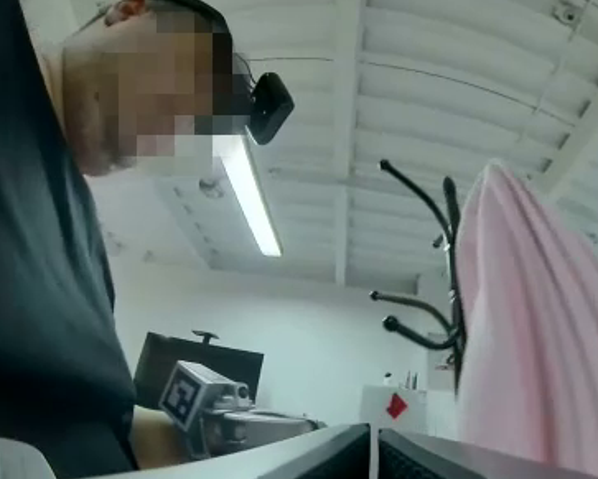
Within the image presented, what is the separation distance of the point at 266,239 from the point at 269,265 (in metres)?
1.045

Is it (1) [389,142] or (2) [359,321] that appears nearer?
(1) [389,142]

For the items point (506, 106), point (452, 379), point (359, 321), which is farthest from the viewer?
point (359, 321)

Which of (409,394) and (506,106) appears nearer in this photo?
(506,106)

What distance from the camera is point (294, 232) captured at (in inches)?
104.16

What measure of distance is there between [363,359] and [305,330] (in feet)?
2.220

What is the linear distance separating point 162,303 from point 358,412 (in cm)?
265.0

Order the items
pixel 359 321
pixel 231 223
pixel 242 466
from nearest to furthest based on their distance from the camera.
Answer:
pixel 242 466
pixel 359 321
pixel 231 223

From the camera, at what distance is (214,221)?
2.845 meters

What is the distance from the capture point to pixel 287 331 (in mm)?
2515

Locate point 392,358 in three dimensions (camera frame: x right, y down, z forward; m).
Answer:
(0.871, 1.136, 2.090)

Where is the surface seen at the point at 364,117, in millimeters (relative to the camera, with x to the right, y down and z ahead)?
(382, -806, 1583)

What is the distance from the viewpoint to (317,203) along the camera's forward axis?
2266 mm

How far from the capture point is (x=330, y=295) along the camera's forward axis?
271.2 centimetres

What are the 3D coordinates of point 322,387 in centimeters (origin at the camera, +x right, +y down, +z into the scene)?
(15.2, 136.0, 205.7)

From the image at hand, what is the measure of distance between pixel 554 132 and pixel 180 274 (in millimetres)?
4013

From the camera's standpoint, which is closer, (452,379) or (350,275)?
(452,379)

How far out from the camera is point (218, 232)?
299.5 centimetres

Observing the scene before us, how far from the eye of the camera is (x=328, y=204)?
7.341 ft

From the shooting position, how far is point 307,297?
9.032 ft

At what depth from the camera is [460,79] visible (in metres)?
1.183

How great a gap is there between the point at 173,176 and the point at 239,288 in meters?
1.375

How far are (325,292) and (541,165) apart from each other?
7.723ft
